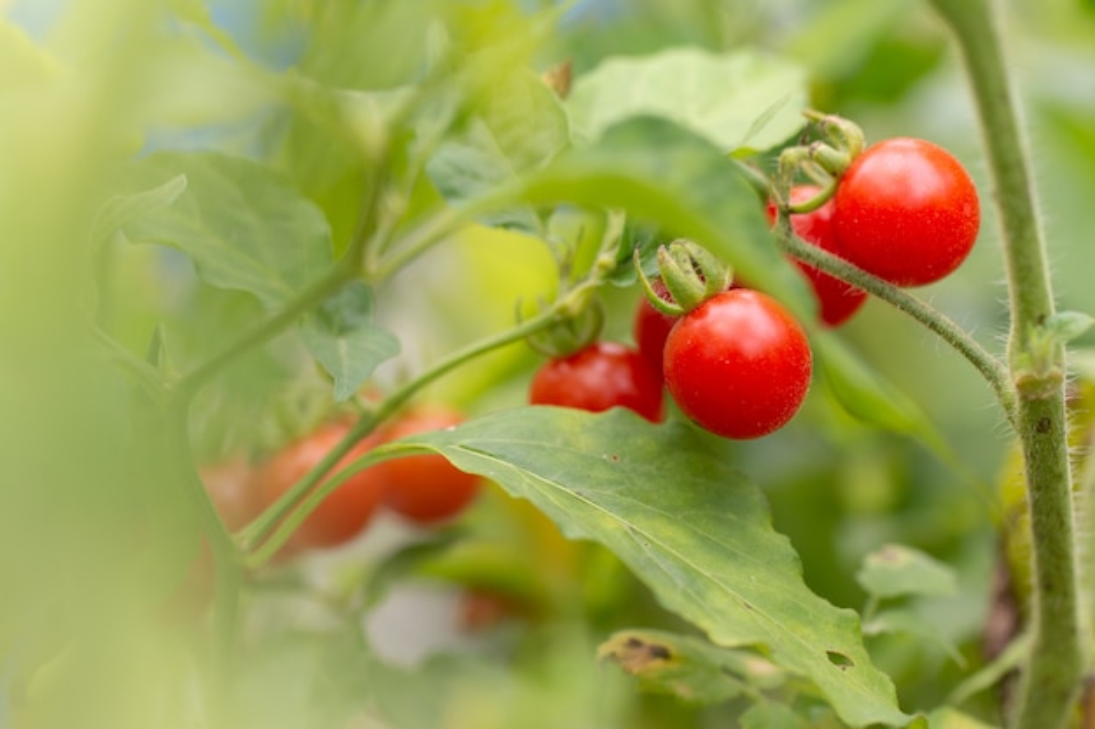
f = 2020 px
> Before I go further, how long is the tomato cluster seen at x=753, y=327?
86 mm
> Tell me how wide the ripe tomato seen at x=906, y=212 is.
25 mm
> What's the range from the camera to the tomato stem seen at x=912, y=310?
343 mm
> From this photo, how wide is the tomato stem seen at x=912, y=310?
3 mm
